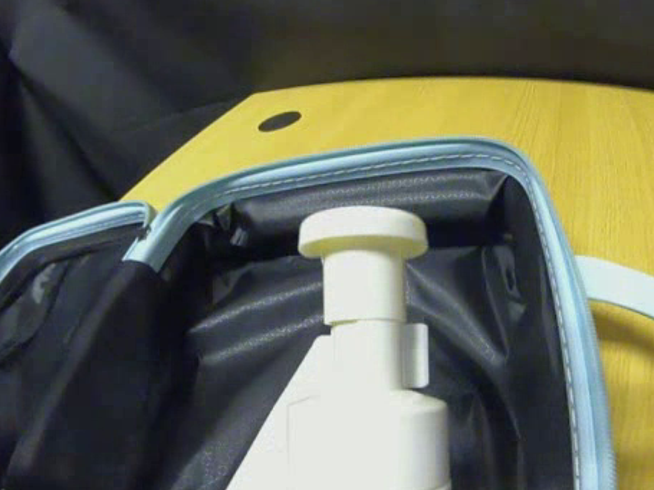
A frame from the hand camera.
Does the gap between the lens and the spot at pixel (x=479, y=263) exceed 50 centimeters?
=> no
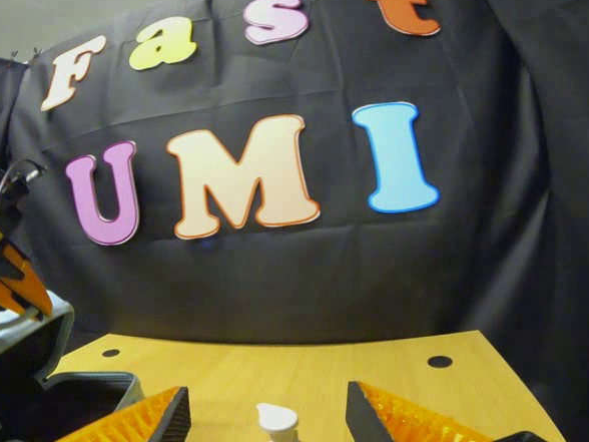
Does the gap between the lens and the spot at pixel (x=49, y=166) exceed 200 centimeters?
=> no
